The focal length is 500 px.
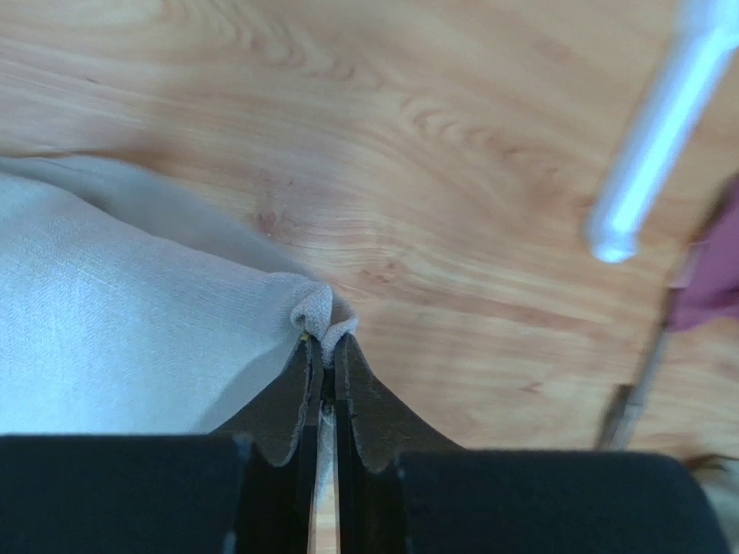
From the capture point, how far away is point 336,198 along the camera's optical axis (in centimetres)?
30.4

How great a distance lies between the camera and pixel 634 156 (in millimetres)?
378

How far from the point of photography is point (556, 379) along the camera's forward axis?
1.494 ft

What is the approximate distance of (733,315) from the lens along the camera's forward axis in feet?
1.53

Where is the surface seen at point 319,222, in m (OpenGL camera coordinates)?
(-0.032, 0.033, -0.305)

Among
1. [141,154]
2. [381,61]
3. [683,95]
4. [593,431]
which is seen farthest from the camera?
[593,431]

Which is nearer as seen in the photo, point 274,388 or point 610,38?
point 274,388

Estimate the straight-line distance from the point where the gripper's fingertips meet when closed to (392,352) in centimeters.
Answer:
22.4

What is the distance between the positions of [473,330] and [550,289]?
0.241 feet

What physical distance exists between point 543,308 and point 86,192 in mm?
337

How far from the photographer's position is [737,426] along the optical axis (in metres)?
0.62

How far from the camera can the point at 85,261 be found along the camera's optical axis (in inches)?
7.82

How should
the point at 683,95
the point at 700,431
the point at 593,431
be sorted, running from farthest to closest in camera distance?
the point at 700,431, the point at 593,431, the point at 683,95

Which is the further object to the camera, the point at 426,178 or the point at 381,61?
the point at 426,178

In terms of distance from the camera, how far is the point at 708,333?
521 mm

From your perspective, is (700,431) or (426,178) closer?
(426,178)

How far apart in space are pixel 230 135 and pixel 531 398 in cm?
34.0

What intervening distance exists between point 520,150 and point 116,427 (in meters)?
0.29

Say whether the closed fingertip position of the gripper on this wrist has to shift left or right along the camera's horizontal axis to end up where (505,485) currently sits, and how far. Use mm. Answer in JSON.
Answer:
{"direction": "right", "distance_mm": 21}

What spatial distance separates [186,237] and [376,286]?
0.13 meters

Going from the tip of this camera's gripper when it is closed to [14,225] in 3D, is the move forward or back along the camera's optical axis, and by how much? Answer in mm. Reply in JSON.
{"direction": "forward", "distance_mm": 60}

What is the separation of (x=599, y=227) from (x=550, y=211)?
4.2 centimetres

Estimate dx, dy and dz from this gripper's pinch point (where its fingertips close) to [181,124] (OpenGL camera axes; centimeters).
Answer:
(-8.6, 10.0, -10.4)

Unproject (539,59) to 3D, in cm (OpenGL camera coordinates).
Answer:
(10.7, 13.8, -32.6)

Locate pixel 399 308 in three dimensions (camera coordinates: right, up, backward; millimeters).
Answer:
(20, -22, -355)

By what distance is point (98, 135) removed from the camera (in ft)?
0.78

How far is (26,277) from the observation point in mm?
202
